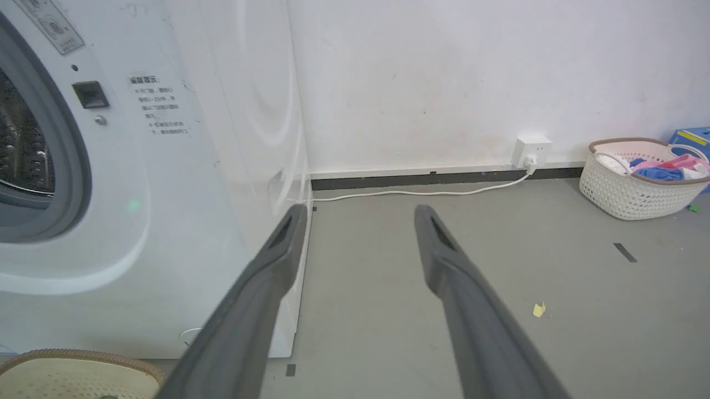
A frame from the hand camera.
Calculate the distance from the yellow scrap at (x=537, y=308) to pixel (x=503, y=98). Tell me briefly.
approx 544 millimetres
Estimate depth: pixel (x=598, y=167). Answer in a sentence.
The camera is 764 millimetres from pixel (x=598, y=167).
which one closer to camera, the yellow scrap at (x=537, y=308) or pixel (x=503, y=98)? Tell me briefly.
Should be the yellow scrap at (x=537, y=308).
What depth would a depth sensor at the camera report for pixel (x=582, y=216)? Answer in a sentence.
Its depth is about 763 millimetres.
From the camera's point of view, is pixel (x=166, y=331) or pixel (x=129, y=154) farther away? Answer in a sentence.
My answer is pixel (x=166, y=331).
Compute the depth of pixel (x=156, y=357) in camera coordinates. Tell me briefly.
Estimated at 463 millimetres.
